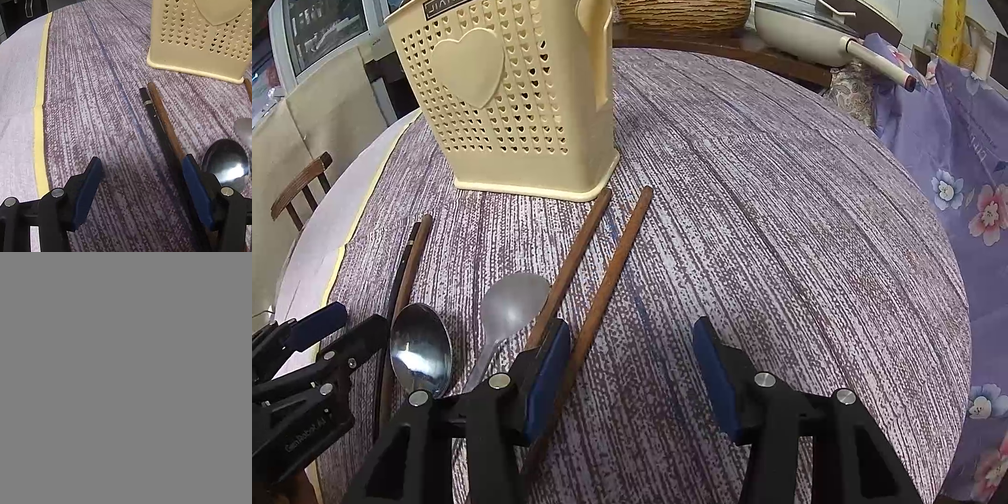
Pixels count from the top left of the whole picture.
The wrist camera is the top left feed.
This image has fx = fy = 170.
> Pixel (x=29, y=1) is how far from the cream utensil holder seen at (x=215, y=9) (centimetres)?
75.4
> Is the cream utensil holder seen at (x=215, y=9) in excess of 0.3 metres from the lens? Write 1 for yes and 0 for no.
0
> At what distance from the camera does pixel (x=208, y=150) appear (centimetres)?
11.4
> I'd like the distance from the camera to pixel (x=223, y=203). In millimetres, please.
63
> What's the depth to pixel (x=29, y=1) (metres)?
0.509
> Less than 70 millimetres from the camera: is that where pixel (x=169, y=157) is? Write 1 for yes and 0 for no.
0
